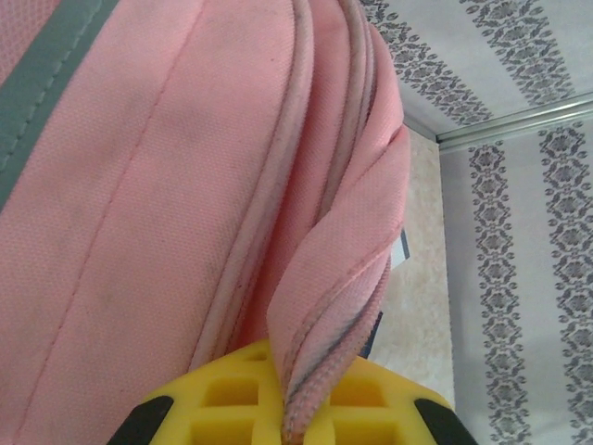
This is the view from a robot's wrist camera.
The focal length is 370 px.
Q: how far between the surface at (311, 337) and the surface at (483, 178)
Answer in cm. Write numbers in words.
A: Eighty-four centimetres.
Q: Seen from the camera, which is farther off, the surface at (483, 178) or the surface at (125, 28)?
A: The surface at (483, 178).
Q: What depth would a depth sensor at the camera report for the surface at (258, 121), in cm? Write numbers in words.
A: Ten centimetres.
